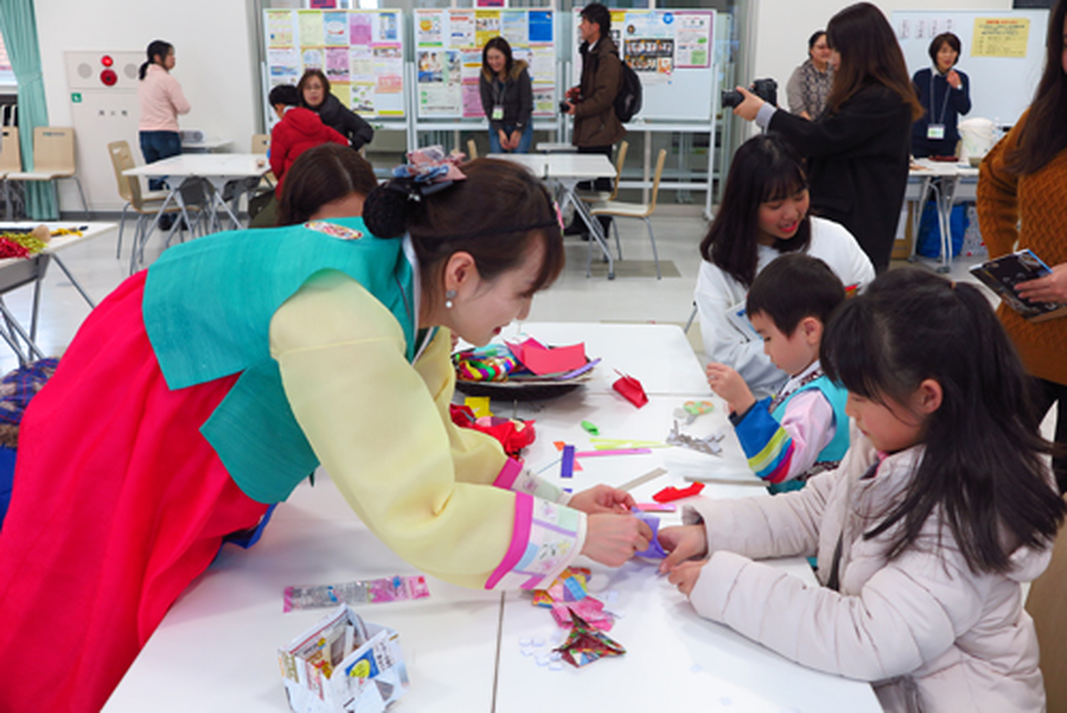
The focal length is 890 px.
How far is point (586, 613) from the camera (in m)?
1.115
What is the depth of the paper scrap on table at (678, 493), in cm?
147.2
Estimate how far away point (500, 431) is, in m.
1.682
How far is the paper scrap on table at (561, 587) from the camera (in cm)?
116.6
